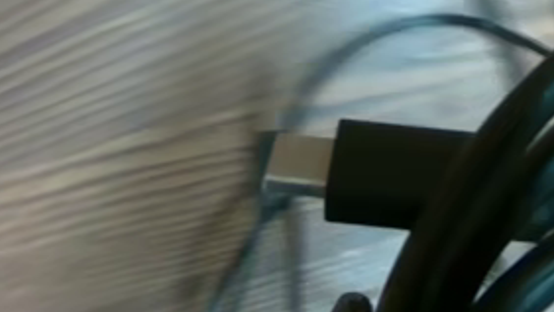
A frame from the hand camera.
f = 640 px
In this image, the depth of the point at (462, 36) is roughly 29 cm.
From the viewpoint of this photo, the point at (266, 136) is 31 cm away.
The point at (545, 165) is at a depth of 7 cm.
